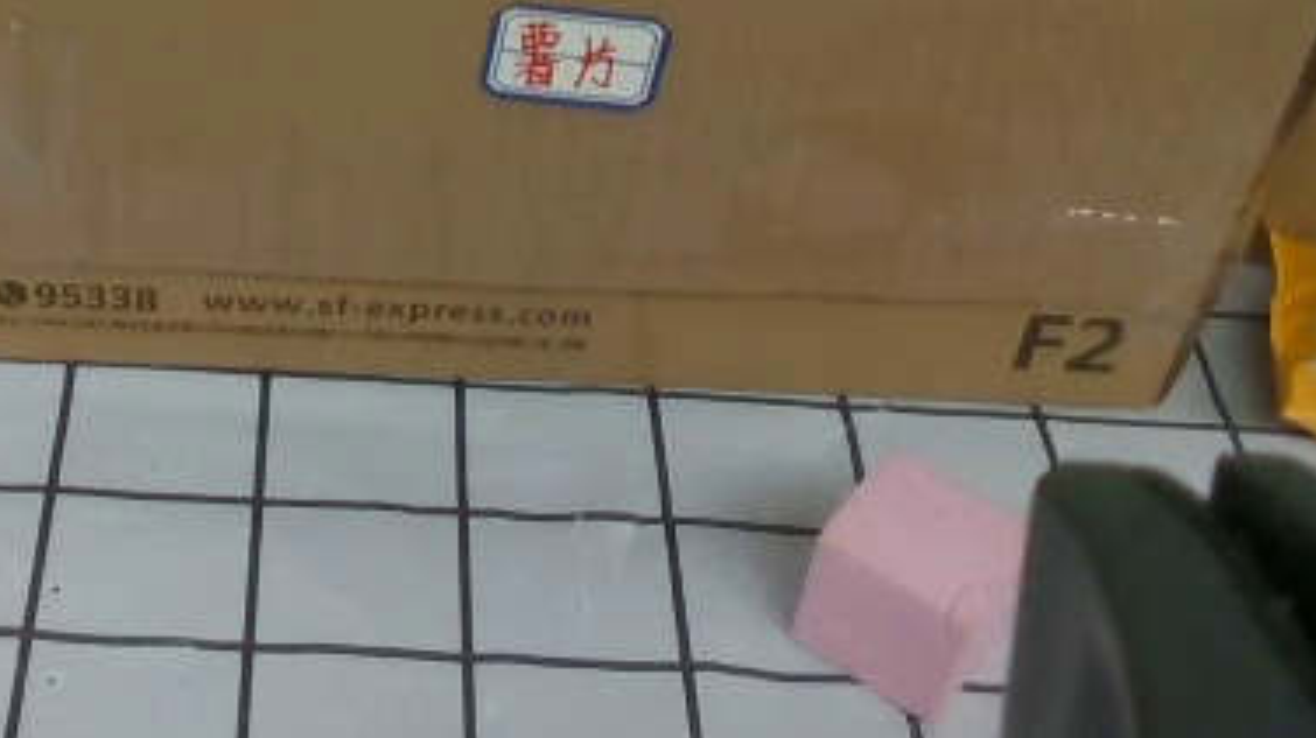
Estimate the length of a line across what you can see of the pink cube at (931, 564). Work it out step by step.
Physical size ≈ 4.8 cm
Opposite edges: (868, 686), (970, 490)
Size in pixels = √((970 - 868)² + (686 - 490)²) = 221 px
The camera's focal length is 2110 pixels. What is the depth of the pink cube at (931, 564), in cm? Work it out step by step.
Distance = focal length · physical size / size in pixels = 2110 · 4.8 / 221 = 45.8 cm
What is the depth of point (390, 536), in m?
0.49
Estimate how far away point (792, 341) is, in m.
0.52
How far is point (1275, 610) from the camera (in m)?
0.09
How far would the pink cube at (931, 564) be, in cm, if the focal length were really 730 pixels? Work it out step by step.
Distance = focal length · physical size / size in pixels = 730 · 4.8 / 221 = 15.9 cm
